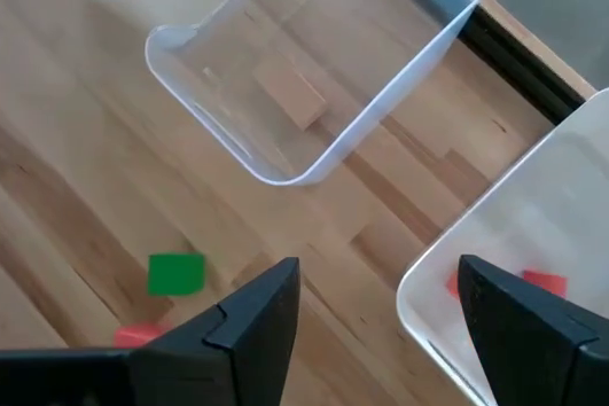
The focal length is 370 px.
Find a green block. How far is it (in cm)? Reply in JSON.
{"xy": [176, 276], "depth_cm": 27.3}
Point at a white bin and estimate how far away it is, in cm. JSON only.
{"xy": [591, 216], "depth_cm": 28.4}
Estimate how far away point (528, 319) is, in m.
0.072
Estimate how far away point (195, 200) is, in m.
0.308
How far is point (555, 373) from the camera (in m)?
0.065
